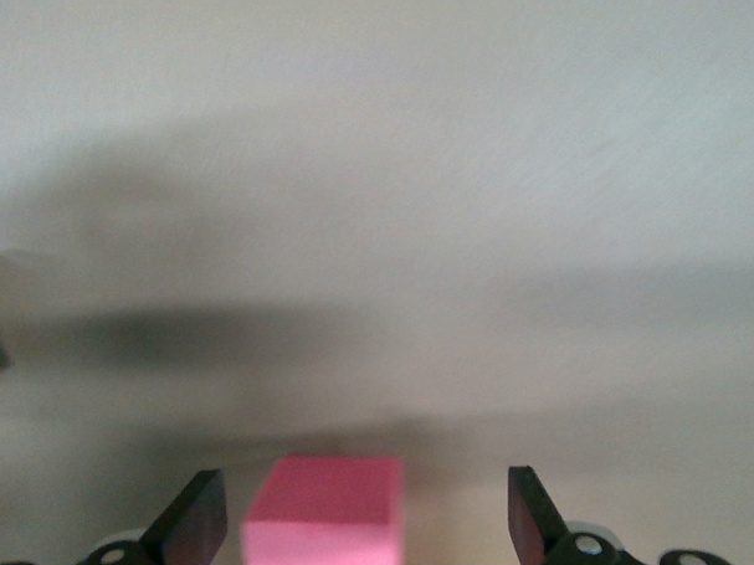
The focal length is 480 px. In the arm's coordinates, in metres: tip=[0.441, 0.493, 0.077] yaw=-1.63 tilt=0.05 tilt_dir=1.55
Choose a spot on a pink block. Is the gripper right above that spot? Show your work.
Pink block: pixel (321, 532)
Spot straight below the gripper: (385, 397)
Gap right in the image ≈ -0.022 m
Gap up in the image ≈ -0.034 m
Image right, in the arm's axes = (cos(yaw), sin(yaw)) = (cos(-1.63), sin(-1.63)) = (-0.059, -0.998)
Image up, in the arm's axes = (-sin(yaw), cos(yaw)) = (0.998, -0.059)
Move = gap right * image right + gap up * image up = -0.022 * (-0.059, -0.998) + (-0.034) * (0.998, -0.059) = (-0.033, 0.024) m
New position = tip + move = (0.441, 0.493) + (-0.033, 0.024) = (0.408, 0.517) m
Length of the move = sqrt((-0.033)^2 + 0.024^2) = 0.041 m
Lined up (within 0.02 m)? 0.041 >= 0.02, so no
